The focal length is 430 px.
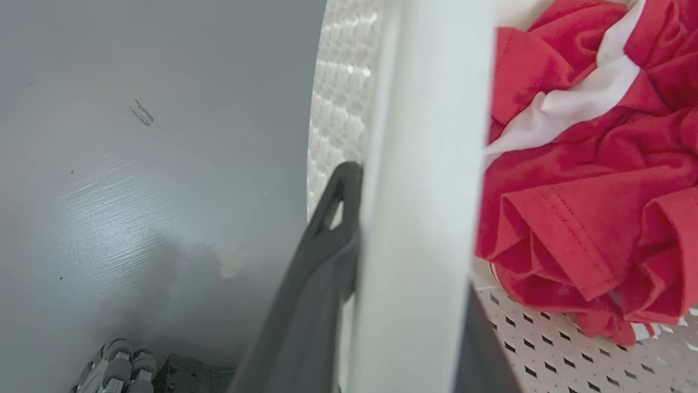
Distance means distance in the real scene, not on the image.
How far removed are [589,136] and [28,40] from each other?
0.24 metres

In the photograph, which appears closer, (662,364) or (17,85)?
(17,85)

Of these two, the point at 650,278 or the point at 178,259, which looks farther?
the point at 178,259

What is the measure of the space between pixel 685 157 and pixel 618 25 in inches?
2.57

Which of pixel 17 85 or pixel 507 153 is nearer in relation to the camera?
pixel 17 85

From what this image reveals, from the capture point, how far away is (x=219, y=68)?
184mm

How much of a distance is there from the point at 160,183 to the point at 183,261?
0.04 m

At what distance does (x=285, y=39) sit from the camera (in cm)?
18.9

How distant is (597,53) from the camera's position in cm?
18.3

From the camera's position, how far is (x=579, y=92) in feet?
0.60

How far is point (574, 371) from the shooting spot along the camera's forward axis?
0.21m

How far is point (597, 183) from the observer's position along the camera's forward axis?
173 millimetres

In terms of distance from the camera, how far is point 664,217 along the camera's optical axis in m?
0.16

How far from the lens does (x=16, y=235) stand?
0.18 metres

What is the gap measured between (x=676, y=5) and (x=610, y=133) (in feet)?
0.22

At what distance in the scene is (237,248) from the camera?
215mm

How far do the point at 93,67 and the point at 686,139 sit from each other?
0.787 feet

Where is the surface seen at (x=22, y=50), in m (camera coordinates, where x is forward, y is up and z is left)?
(0.158, 0.056, 0.125)

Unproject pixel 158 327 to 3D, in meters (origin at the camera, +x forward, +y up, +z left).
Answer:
(0.214, -0.063, 0.092)

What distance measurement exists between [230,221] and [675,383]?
0.23m

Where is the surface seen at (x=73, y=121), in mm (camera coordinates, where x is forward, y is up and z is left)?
(172, 31, 113)
